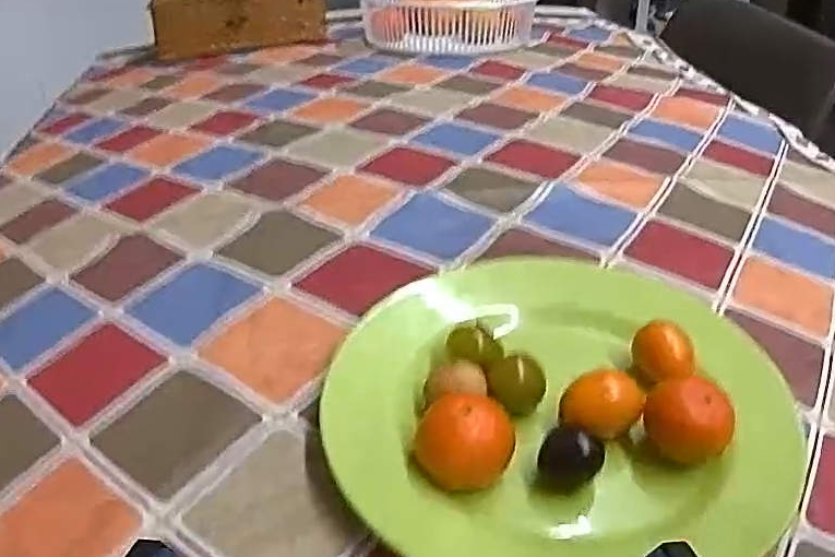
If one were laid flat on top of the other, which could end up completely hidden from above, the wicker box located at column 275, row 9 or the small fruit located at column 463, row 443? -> the small fruit
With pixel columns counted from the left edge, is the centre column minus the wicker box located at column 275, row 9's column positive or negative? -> positive
